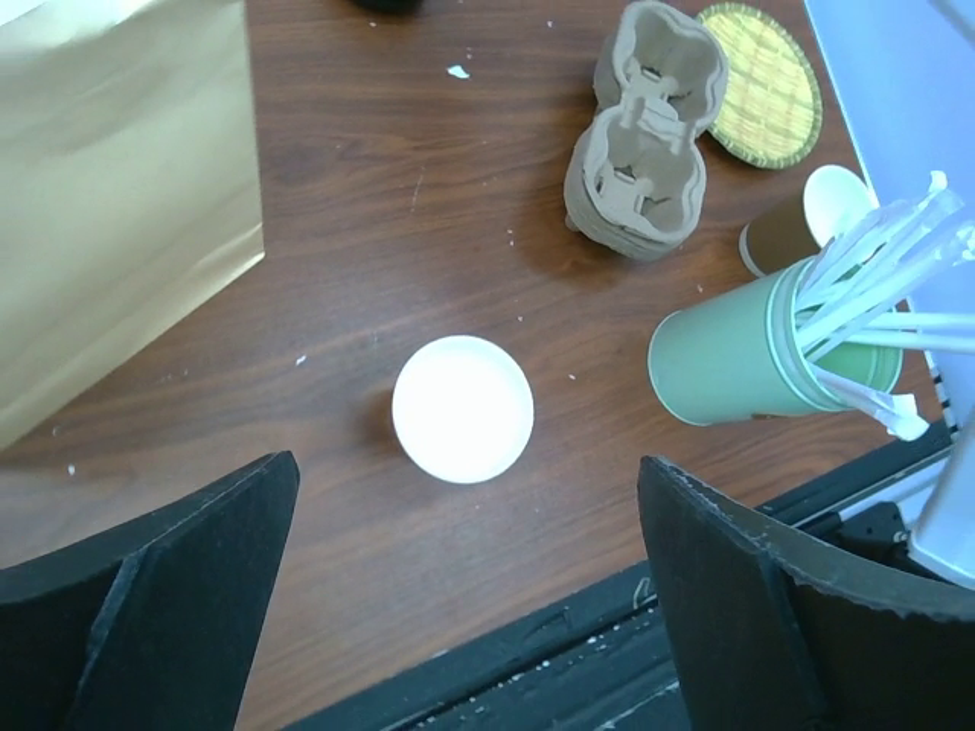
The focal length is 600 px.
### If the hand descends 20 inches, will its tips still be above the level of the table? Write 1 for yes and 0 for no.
0

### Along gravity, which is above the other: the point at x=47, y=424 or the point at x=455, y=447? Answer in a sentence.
The point at x=455, y=447 is higher.

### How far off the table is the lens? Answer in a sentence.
The camera is at 17.1 inches.

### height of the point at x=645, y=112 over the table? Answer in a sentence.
It's 3.0 inches up.

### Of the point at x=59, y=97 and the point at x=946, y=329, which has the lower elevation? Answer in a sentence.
The point at x=946, y=329 is lower.

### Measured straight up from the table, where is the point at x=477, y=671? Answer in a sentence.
Its height is 0.0 inches.

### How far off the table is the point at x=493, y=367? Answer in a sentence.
Its height is 3.7 inches.

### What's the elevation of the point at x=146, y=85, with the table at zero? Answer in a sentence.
Its height is 8.9 inches.

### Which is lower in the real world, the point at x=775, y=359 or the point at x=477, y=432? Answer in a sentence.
The point at x=477, y=432 is lower.

